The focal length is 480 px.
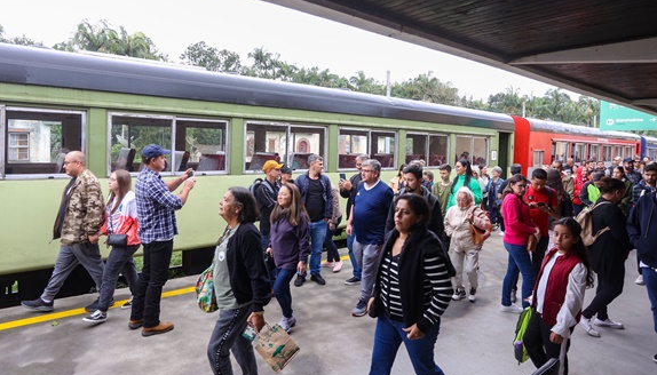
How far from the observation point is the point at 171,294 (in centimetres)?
604

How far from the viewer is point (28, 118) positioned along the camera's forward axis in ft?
17.9

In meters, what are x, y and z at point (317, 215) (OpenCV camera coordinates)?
(-0.15, 0.39, 6.63)

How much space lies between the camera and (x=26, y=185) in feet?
17.7

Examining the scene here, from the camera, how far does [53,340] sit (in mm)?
4588

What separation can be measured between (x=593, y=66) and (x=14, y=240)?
27.6ft

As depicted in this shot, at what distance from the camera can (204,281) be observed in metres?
3.57

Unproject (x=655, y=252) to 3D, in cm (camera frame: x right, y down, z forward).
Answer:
(289, 57, 423)

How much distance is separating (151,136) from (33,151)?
139cm

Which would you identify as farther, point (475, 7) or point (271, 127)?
point (271, 127)

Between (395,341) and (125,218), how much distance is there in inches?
133

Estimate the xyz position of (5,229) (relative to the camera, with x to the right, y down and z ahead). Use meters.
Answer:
(-3.56, 0.46, 5.24)

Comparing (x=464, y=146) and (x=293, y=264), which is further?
(x=464, y=146)

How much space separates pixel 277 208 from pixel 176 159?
2.33m

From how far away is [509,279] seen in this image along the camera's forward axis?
5644 millimetres

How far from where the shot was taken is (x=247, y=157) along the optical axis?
739 cm

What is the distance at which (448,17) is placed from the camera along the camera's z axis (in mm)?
5302

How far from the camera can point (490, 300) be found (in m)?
6.14

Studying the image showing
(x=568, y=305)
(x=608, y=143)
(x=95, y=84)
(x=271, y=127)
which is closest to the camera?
(x=568, y=305)

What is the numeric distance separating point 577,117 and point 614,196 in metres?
51.5

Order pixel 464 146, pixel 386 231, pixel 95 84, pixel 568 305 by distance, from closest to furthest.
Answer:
pixel 568 305 → pixel 386 231 → pixel 95 84 → pixel 464 146

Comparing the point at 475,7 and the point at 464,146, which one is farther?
the point at 464,146

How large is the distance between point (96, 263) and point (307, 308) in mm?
2448
